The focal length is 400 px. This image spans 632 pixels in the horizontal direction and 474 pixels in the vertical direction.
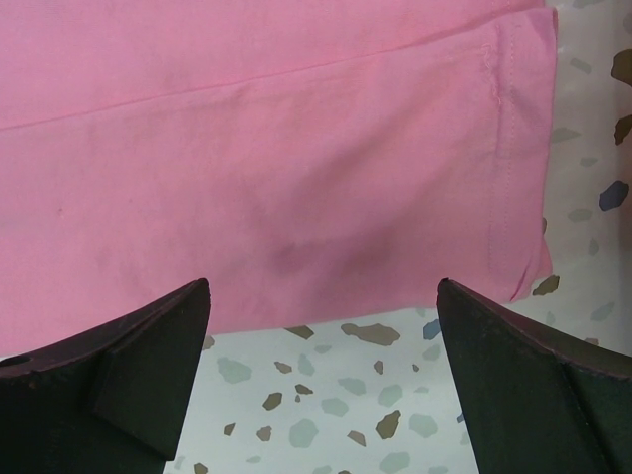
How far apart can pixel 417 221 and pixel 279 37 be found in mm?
105

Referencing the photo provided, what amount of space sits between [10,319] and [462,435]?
10.23 inches

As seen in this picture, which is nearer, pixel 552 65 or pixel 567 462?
pixel 567 462

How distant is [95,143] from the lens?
188 millimetres

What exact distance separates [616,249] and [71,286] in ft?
0.920

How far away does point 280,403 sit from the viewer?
22.2 centimetres

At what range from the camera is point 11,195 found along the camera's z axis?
0.196 m

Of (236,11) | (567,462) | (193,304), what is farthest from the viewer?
(236,11)

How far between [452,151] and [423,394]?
133 mm

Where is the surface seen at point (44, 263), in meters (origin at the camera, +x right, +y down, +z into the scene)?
(-0.140, 0.014, 0.205)

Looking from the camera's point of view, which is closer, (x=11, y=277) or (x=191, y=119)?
(x=191, y=119)

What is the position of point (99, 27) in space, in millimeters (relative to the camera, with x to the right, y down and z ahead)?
(-95, -92, 175)

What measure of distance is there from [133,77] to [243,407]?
179 millimetres

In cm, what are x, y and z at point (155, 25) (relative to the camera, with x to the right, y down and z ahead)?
(-7.0, -9.2, 17.4)

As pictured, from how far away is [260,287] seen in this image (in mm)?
205

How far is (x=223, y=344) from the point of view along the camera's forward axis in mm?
214

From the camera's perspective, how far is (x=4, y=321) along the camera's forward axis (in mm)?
214

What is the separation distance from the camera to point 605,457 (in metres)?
0.062

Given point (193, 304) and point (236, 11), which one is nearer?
point (193, 304)

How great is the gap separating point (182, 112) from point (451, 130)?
0.124 metres

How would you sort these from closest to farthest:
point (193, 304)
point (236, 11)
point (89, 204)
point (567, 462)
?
point (567, 462) → point (193, 304) → point (236, 11) → point (89, 204)

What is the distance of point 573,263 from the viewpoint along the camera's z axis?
0.643 feet

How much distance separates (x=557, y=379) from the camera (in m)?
0.071
